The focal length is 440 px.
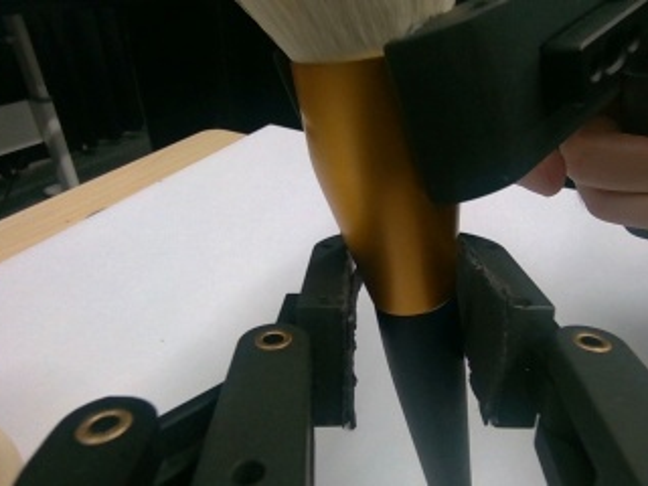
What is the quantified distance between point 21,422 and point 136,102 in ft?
7.740

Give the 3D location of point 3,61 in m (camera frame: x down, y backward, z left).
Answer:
(-0.595, -1.544, 1.046)

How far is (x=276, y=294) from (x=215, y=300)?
0.042 meters

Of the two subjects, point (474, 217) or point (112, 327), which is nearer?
point (112, 327)

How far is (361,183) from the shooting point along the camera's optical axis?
0.293ft

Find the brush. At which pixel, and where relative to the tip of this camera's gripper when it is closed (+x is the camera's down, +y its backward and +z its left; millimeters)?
[403,215], offset (-12, 35, 6)

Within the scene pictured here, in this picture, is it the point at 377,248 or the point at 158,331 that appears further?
the point at 158,331

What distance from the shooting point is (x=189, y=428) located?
0.065m

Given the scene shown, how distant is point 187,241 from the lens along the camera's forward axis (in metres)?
0.372

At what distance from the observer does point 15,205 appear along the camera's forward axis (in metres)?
1.753

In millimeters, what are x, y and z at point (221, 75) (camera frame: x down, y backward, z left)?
(-536, -1445, 324)

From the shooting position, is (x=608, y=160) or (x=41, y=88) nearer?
(x=608, y=160)

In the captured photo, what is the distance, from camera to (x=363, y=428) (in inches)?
9.11

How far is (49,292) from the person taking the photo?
0.320m

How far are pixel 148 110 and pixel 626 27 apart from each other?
1630mm

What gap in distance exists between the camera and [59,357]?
0.895 ft

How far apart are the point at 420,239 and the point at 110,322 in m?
0.269

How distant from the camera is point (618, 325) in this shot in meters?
0.291
